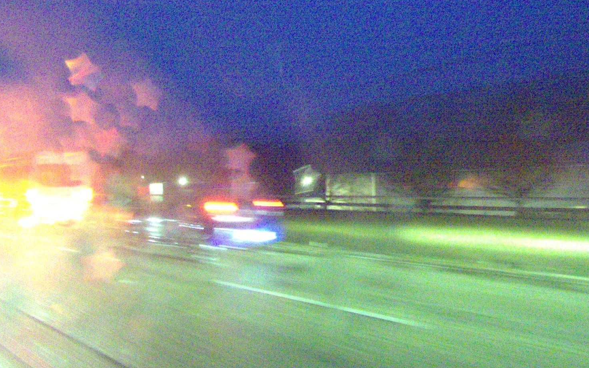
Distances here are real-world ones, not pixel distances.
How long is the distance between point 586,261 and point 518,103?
28.5 m

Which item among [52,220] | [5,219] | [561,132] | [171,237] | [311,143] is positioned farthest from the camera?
[311,143]

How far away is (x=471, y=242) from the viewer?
7233mm

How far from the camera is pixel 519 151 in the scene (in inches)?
1242

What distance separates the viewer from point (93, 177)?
1347 centimetres

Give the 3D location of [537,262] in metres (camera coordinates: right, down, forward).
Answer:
(3.80, 1.19, 6.57)

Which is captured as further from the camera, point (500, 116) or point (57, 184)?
point (500, 116)

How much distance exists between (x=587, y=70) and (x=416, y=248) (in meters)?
6.08

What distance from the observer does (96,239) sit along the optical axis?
1128cm

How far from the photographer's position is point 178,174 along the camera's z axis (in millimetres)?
73691

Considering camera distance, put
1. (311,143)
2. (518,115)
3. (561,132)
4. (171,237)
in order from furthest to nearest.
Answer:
(311,143) > (518,115) > (561,132) > (171,237)

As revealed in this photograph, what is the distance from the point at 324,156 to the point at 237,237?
37949mm

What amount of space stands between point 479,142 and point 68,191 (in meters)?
29.1

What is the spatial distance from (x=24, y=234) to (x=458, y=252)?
43.3ft

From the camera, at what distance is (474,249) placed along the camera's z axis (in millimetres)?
7175

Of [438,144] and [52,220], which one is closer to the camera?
[52,220]

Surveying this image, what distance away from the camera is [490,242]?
706 cm

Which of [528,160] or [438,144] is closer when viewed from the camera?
[528,160]

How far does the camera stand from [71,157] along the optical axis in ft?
42.3

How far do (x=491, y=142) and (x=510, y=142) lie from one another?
1.22 m

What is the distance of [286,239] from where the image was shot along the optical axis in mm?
7670

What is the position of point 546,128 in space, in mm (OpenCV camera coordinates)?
(17643, -3808, 29451)

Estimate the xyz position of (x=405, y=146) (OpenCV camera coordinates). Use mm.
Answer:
(9991, -3367, 37109)
